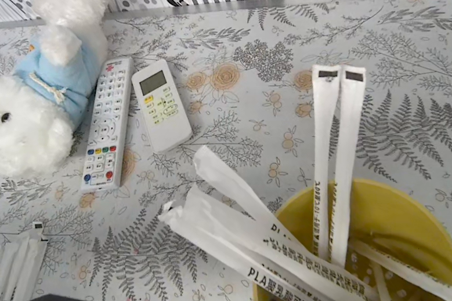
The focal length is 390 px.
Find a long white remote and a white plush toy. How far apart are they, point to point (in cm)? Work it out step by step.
Long white remote: at (102, 167), depth ≈ 47.9 cm
White plush toy: at (37, 101), depth ≈ 47.0 cm
Gap in the image plane ≈ 10.7 cm
Depth gap = 47.9 − 47.0 = 0.9 cm
Distance = √(gap in the image plane² + depth gap²) = √(10.7² + 0.9²) = 10.7 cm
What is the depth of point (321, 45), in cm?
49.4
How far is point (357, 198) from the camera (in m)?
0.26
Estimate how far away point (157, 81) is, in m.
0.52
